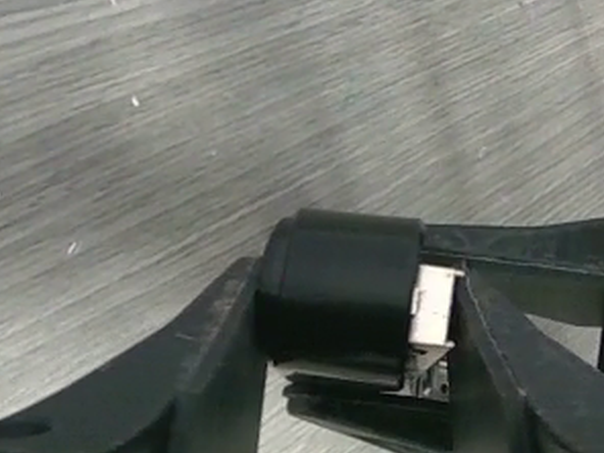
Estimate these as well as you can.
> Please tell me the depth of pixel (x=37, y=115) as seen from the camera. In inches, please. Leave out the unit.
8.1
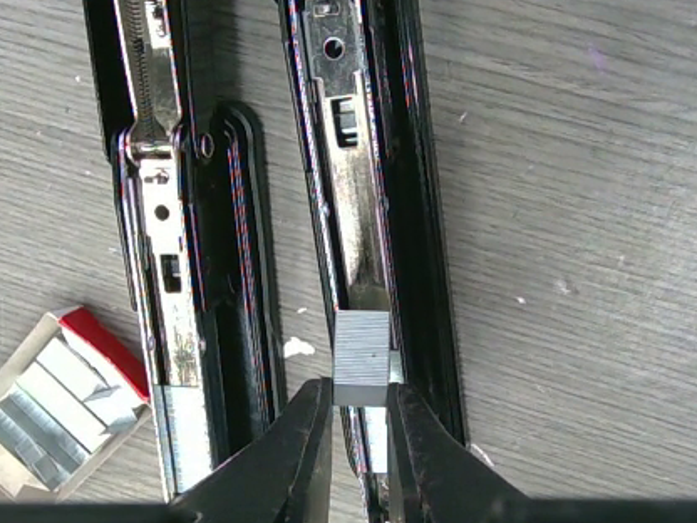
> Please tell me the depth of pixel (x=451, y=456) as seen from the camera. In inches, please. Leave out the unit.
3.8
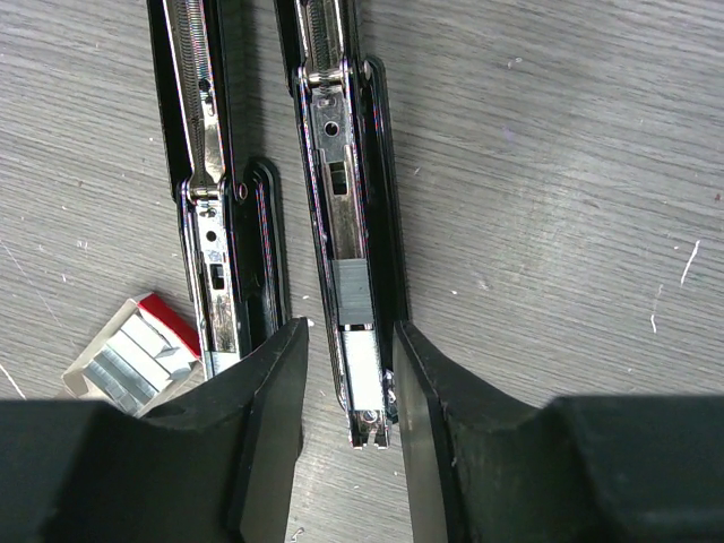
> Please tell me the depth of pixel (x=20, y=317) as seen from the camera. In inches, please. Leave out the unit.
8.8
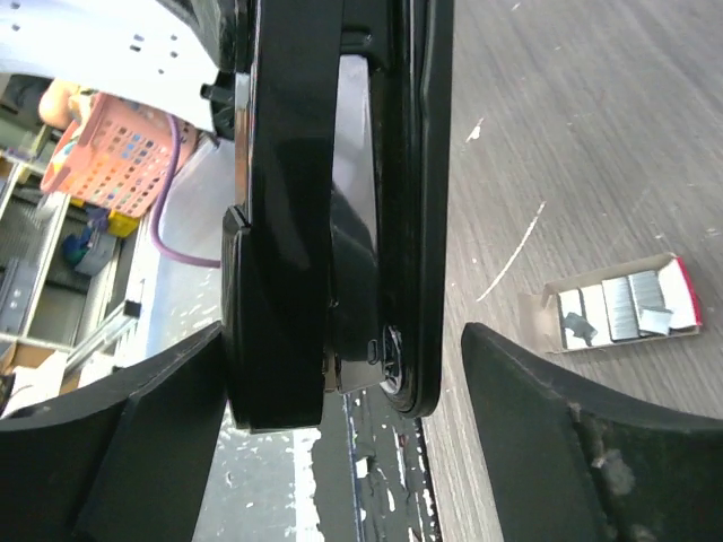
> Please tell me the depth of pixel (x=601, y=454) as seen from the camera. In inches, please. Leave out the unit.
2.5
